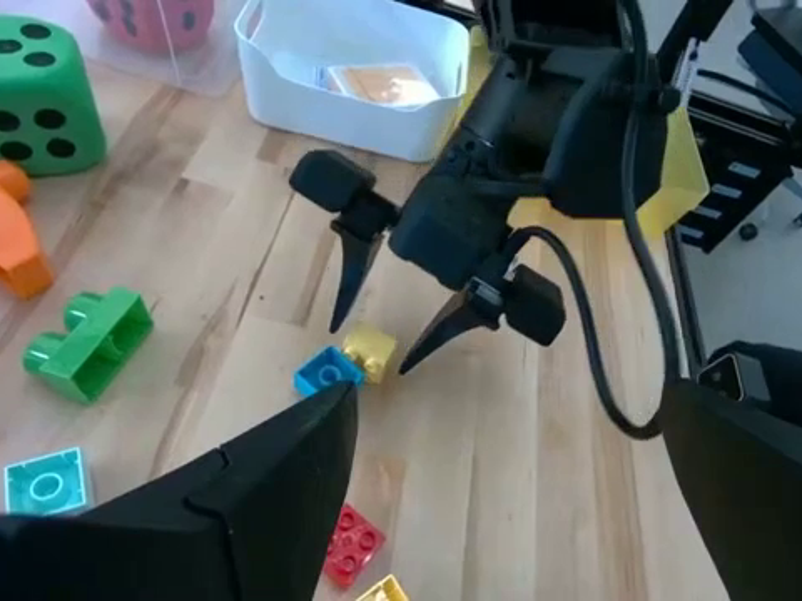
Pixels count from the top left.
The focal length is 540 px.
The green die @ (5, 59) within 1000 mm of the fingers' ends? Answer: Yes.
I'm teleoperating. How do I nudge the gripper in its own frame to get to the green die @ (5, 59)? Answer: Left 308 mm; up 87 mm; forward 281 mm.
